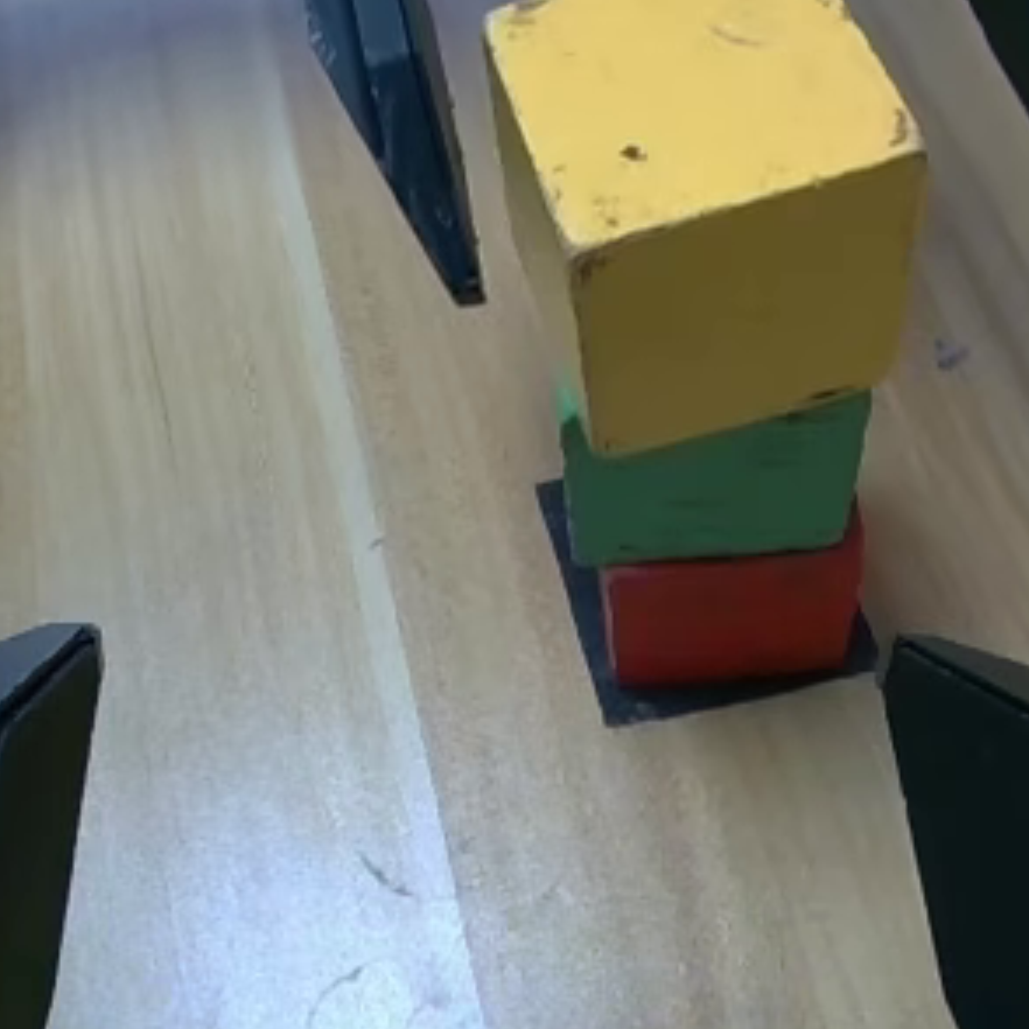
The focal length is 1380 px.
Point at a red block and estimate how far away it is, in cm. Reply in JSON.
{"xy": [764, 614], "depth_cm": 21.6}
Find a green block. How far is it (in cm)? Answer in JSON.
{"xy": [764, 488], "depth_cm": 18.9}
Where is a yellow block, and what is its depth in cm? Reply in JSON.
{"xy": [712, 148], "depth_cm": 15.2}
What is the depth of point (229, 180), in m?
0.324
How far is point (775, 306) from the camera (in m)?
0.159
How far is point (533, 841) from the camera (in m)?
0.228
